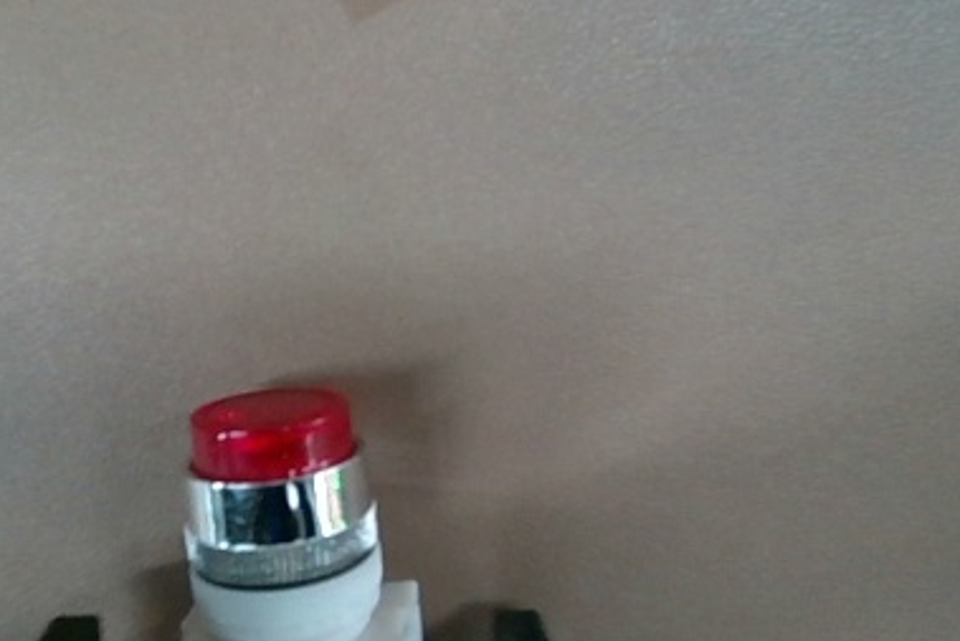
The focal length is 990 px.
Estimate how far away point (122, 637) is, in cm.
16.1
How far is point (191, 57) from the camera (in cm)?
14.8
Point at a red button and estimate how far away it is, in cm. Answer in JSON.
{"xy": [274, 429], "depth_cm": 13.5}
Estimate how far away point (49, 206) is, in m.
0.15
